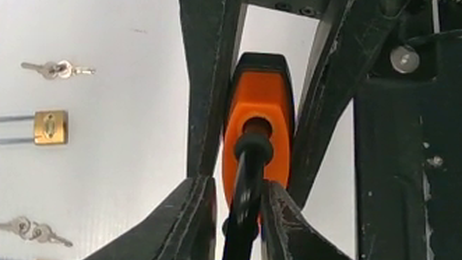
required lateral move for the key seen at (18,225) ... Left
TCP advance needed to reach the key seen at (18,225) ... 5.7 inches
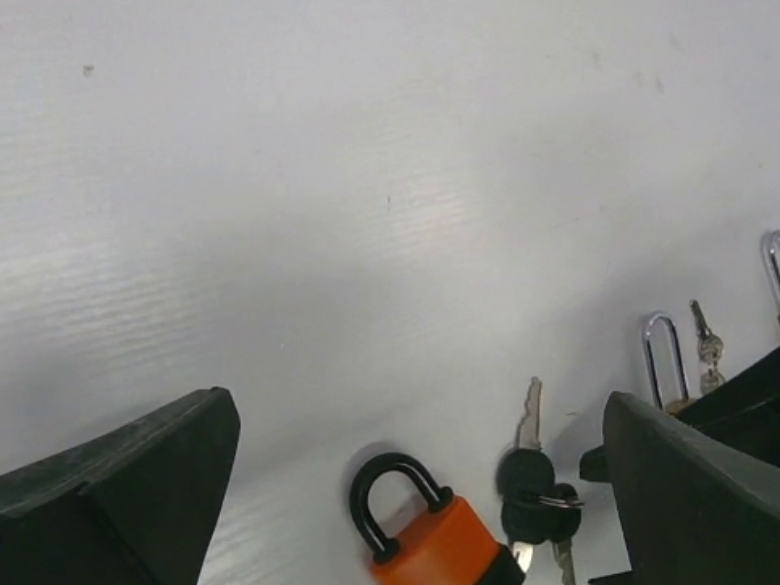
TCP advance needed to reach the shackle seen at (438,495) ... 0.8 inches
